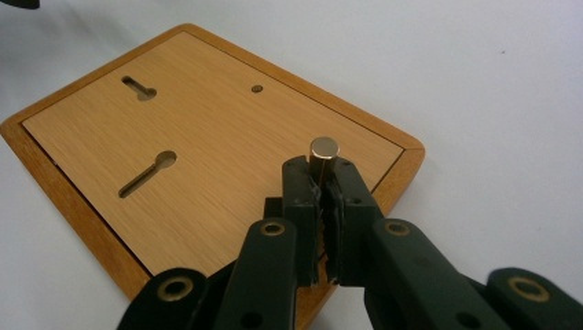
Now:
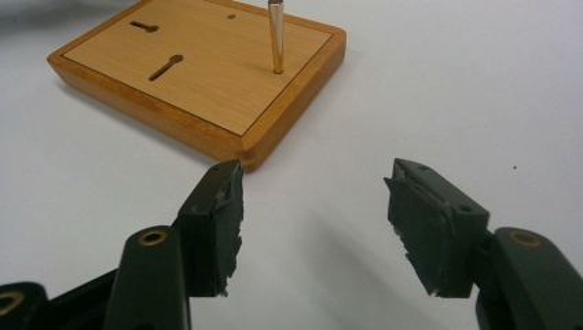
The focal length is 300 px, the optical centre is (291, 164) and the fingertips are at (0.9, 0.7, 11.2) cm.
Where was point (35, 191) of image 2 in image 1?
out of view
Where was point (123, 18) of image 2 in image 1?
[114, 69]
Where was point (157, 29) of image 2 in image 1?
[153, 96]
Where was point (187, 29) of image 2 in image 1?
[193, 103]
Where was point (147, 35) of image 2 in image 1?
[138, 104]
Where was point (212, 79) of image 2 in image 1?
[208, 212]
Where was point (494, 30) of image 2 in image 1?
out of view
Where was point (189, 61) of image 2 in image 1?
[182, 166]
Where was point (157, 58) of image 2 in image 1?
[140, 152]
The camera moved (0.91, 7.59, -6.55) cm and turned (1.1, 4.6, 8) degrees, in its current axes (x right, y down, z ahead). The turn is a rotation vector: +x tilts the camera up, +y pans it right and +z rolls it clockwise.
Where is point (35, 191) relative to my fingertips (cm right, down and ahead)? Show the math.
Same point in image 1: out of view, so can't triangulate
Depth by eye ≈ 16.3 cm
Right of the camera ≈ -14.1 cm
Down from the camera ≈ 1.5 cm
Offset = (right, down, depth) − fingertips = (-14.1, 1.5, 16.3) − (0.9, 0.7, 11.2) = (-15.0, 0.8, 5.1) cm
Between the fingers? no
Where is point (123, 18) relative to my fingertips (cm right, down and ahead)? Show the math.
Same point in image 1: (114, 69)
Lens distortion: small
With the camera's turn undone = (114, 69) rotated by (-1.1, -4.6, -8) degrees = (69, 99)
Disparity in y = 99 − 18 = 81 px
Pixels from centre = 99 − 164 = -65 px
Depth = (focal length × move down − pixels from centre × move ahead) / disparity = (300 × 7.59 − (-65) × (-6.55)) / 81 = (2277 − 425.75) / 81 = 1851.25 / 81 = 22.9 cm
Right of the camera ≈ -13.0 cm
Down from the camera ≈ -11.2 cm
Offset = (right, down, depth) − fingertips = (-13.0, -11.2, 22.9) − (0.9, 0.7, 11.2) = (-13.9, -11.9, 11.7) cm
Between the fingers? no
